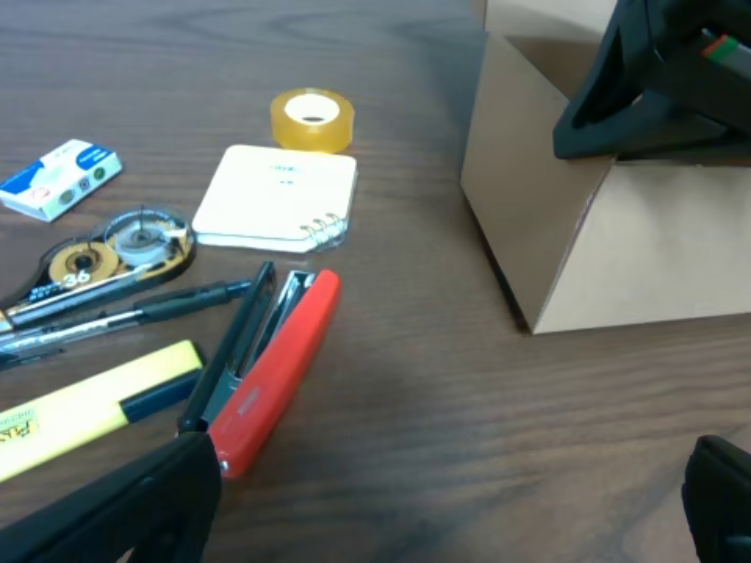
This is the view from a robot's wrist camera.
<question>Should an alarm that triggers when the notebook is left of the gripper in the camera view stay silent?</question>
<answer>no</answer>
<question>Relative to the notebook, is a rightward gripper move in the camera view a move toward or away from it?</question>
<answer>away from</answer>
